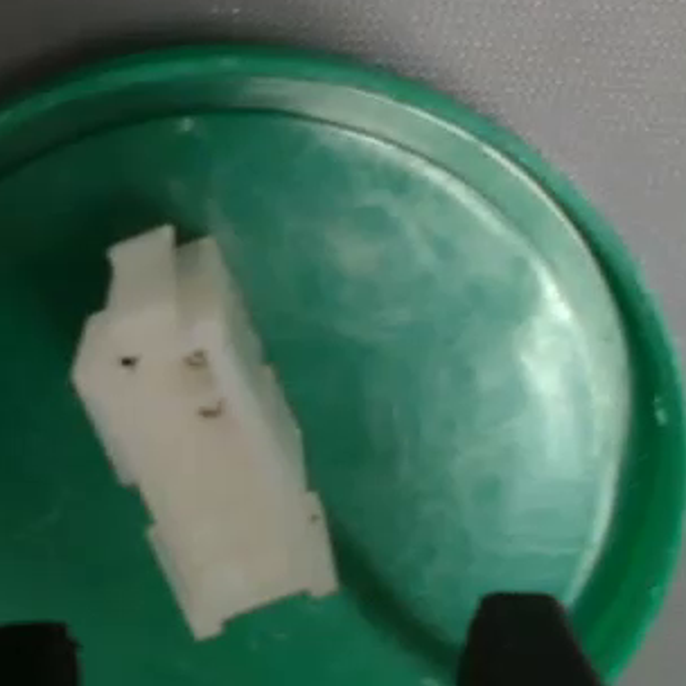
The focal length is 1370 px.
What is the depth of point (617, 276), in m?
0.13
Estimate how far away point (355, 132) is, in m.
0.12
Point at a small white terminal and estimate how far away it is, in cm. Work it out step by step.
Location: (201, 436)
Edges: (115, 244), (270, 603)
Size in pixels = sqrt((270 - 115)^2 + (603 - 244)^2) = 391 px
True size: about 3.3 cm
Depth = focal length * true size / size in pixels = 1370 * 3.3 / 391 = 11.6 cm
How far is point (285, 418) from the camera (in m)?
0.12
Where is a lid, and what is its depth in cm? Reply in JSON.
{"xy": [484, 319], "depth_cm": 13.1}
